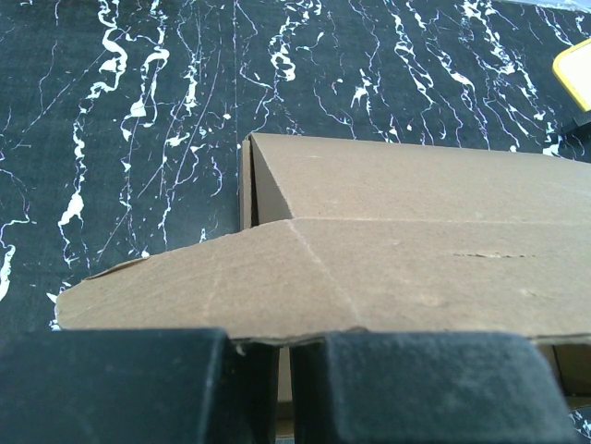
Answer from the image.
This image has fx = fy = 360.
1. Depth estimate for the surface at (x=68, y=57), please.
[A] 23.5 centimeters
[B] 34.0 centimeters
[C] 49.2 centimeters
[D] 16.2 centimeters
B
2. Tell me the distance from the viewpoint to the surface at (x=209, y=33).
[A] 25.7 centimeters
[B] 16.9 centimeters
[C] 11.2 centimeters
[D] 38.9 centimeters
D
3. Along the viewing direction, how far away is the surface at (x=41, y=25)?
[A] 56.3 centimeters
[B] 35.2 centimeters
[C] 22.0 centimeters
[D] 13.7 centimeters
B
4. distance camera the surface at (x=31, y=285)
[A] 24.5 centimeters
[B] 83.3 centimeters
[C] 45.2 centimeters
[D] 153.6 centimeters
A
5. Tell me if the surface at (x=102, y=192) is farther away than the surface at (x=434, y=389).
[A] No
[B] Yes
B
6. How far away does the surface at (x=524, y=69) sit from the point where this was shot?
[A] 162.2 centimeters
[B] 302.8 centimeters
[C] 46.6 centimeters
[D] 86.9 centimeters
C
